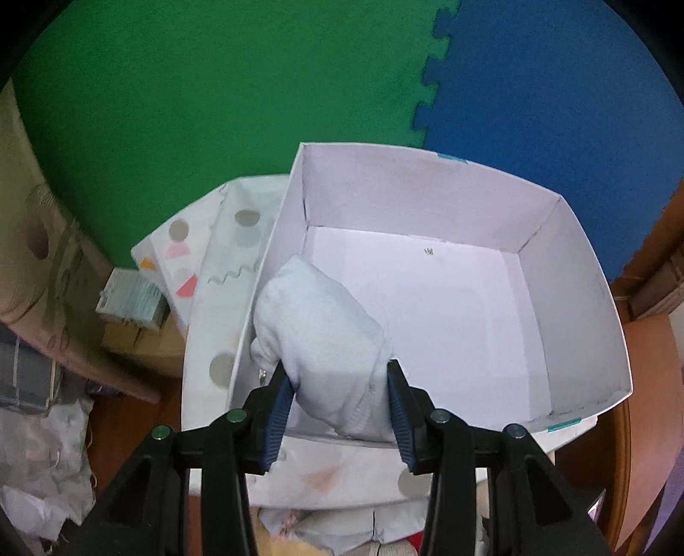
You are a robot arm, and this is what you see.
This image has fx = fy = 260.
Question: In this photo, does the point at (119, 228) lie less than 200 mm from the point the shot was taken from? (yes/no)
Answer: no

Question: From where this photo was taken, how far away is the point at (158, 110)? (Unit: millimetres)
Answer: approx. 241 mm

Question: Give the depth of the point at (492, 99) relative to the camera. (Unit: millimetres)
Answer: approx. 247 mm

Question: What's the camera depth reading for the point at (514, 132)? (Unit: millimetres)
Answer: approx. 286 mm

Question: What's the distance between the point at (158, 110) and the point at (244, 122)? (Unit: millimetres)
Answer: approx. 140 mm

Question: the depth at the point at (349, 86)? (Unit: millimetres)
Answer: approx. 260 mm

